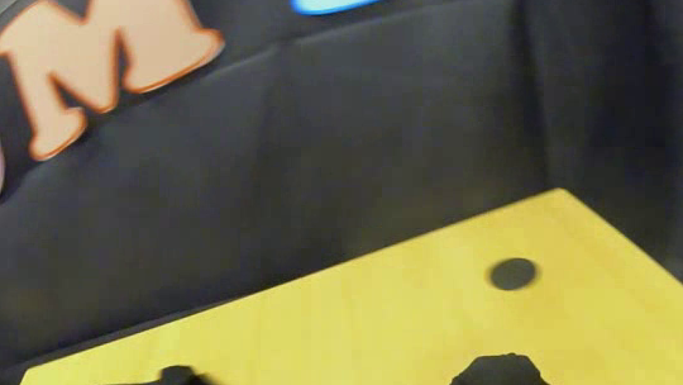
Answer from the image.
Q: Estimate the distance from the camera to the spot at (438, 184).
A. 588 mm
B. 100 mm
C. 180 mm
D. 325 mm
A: A
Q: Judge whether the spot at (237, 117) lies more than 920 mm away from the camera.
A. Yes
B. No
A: B
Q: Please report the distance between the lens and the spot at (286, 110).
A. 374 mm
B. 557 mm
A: B
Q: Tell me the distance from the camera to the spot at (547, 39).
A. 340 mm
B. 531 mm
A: B
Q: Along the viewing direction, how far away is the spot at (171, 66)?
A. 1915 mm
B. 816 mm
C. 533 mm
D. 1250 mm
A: C
